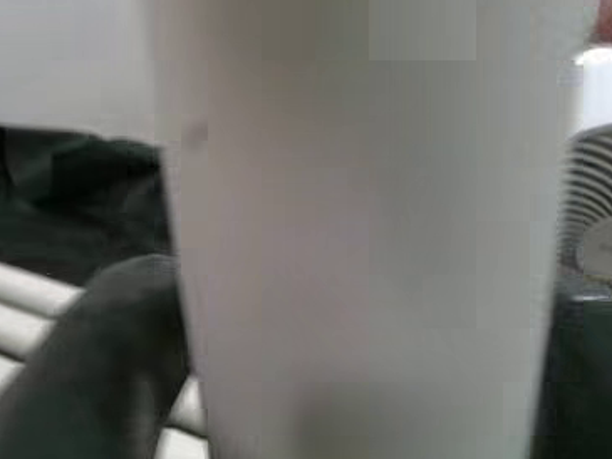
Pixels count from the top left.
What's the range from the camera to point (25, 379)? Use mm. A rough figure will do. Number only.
65
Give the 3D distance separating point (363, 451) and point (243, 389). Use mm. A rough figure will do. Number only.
13
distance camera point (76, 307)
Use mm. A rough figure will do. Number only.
75
